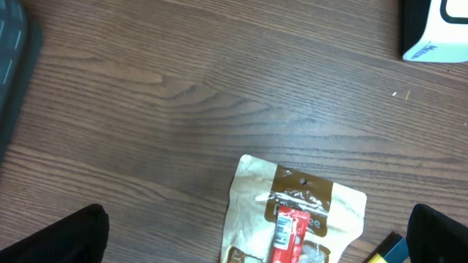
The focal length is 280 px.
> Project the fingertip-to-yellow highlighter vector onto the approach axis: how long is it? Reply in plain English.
15 centimetres more.
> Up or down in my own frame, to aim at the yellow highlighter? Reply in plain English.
The gripper should go down.
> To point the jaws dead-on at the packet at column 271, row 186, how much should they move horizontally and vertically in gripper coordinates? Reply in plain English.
Shift 2 centimetres right and 13 centimetres down.
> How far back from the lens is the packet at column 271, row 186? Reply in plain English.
It's about 32 centimetres away.
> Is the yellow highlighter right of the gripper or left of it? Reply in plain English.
Should be right.
